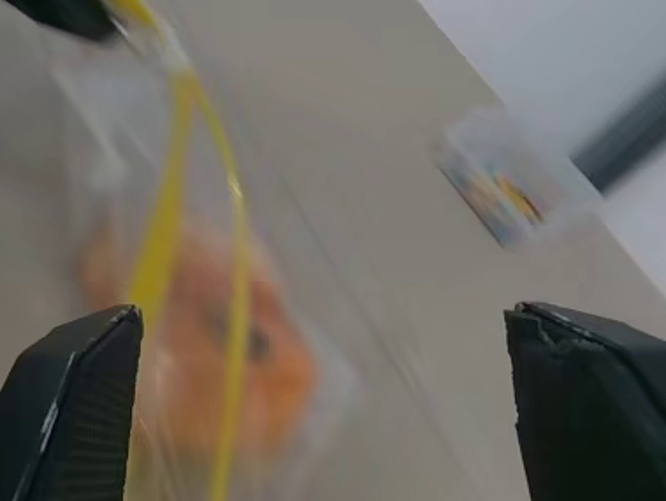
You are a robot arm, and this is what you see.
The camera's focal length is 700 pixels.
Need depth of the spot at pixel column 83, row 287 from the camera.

23.7 centimeters

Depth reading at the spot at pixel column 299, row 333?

29.2 centimeters

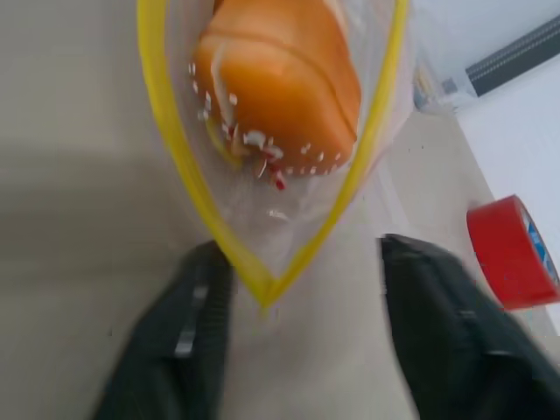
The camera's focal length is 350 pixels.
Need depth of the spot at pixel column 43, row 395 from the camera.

6.3 centimeters

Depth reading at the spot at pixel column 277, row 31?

8.8 centimeters

